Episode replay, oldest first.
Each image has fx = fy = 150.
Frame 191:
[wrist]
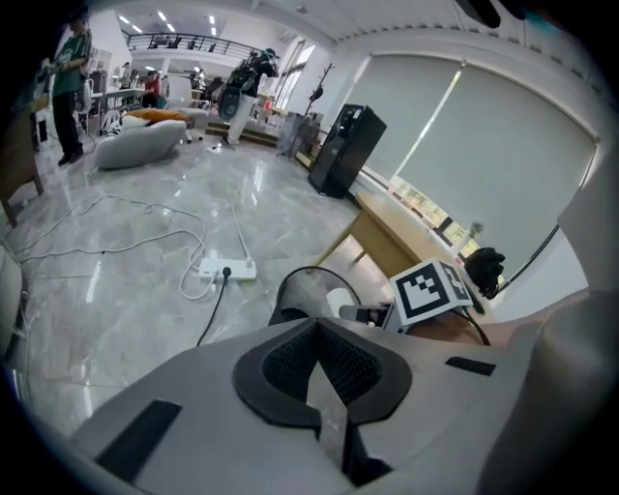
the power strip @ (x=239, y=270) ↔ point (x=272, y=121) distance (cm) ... 349
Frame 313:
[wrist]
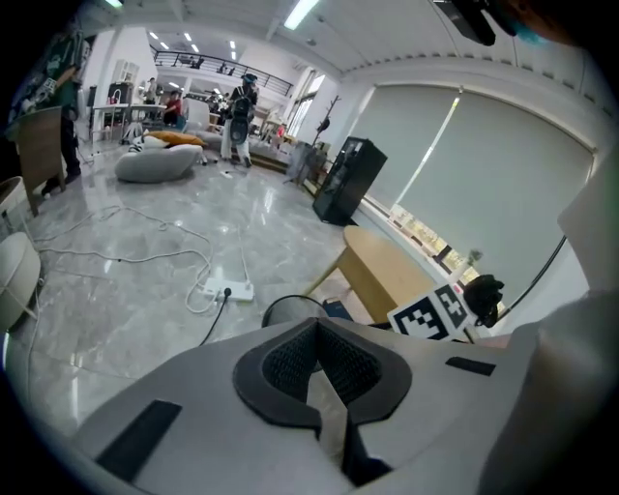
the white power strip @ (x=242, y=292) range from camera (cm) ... 61
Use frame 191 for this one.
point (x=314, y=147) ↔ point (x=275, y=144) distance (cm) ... 92
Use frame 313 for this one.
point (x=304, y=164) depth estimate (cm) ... 233
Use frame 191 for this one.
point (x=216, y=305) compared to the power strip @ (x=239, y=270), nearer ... point (x=216, y=305)
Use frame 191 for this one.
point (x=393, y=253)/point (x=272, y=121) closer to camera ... point (x=393, y=253)
